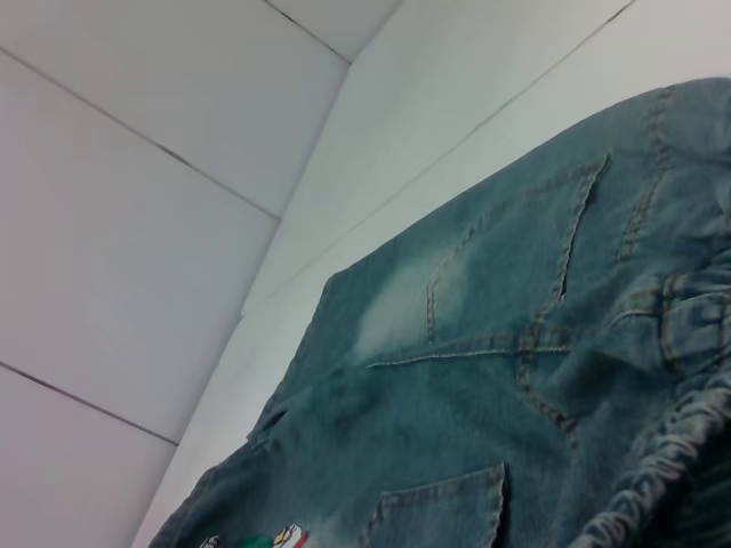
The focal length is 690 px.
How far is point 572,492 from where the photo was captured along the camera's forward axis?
0.261 metres

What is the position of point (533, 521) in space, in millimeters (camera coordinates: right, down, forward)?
(65, 99, 281)

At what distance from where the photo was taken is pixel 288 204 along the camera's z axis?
1.144 meters

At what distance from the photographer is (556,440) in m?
0.287

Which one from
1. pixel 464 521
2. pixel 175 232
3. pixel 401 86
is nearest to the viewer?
pixel 464 521

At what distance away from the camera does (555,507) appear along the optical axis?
269mm

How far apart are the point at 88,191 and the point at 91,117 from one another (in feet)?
0.381

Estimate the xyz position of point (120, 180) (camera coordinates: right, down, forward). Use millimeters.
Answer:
(-364, -137, 1006)

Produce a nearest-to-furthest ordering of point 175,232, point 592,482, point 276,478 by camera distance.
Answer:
point 592,482 < point 276,478 < point 175,232

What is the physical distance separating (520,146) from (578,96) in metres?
0.053

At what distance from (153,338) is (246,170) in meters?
0.315

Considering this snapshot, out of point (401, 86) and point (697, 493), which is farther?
point (401, 86)

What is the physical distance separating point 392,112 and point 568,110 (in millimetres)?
431

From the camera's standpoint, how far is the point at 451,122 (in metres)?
0.654

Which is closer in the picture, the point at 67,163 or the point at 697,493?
the point at 697,493

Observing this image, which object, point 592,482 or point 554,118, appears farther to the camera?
point 554,118

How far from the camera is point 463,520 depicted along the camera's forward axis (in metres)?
0.318

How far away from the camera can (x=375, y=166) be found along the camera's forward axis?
0.809 m

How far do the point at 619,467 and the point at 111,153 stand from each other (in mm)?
924

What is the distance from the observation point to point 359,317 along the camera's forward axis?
0.572 m

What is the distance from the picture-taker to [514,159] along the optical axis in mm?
494

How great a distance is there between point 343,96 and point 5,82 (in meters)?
0.535

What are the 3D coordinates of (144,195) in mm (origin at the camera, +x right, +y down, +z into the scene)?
(-334, -117, 1019)
